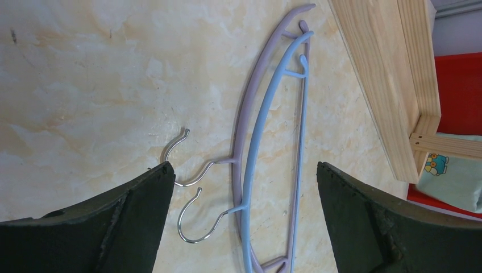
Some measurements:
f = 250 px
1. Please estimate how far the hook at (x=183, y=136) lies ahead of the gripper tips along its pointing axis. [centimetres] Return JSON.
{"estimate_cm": 7.2}
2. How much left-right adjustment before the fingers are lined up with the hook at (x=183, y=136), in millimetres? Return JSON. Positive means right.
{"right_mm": -60}
